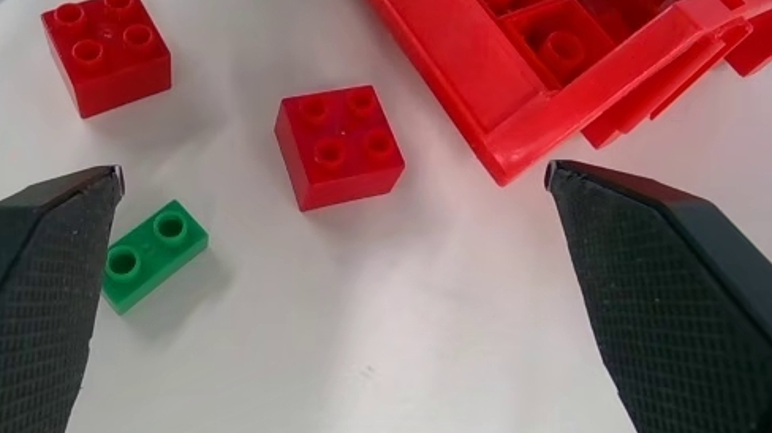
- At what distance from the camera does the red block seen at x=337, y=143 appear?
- around 0.194 metres
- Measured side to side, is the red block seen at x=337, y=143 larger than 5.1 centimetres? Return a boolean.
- false
